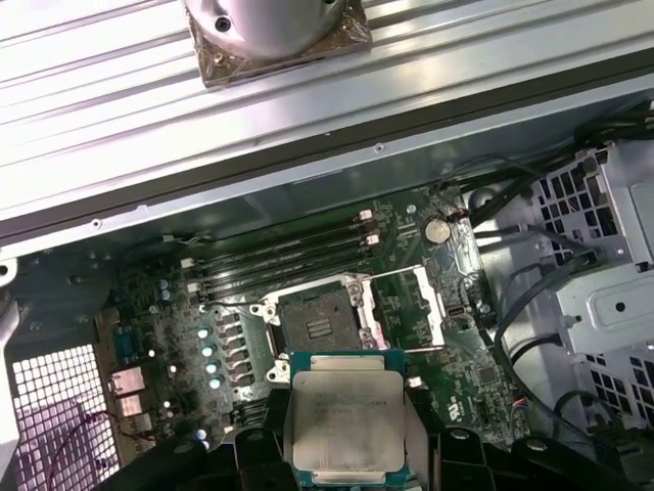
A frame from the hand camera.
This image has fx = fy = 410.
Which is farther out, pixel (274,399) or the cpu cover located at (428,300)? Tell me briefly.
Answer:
The cpu cover located at (428,300) is deeper.
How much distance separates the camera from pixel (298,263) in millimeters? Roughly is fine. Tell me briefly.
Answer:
Approximately 334 mm.
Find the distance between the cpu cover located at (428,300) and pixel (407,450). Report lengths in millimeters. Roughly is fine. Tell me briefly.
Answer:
Around 195 mm, point to point.
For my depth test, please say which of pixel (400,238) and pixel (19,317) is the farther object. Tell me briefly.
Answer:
That would be pixel (400,238).
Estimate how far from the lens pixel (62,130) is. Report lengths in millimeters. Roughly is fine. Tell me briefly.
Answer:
It's 371 mm away.
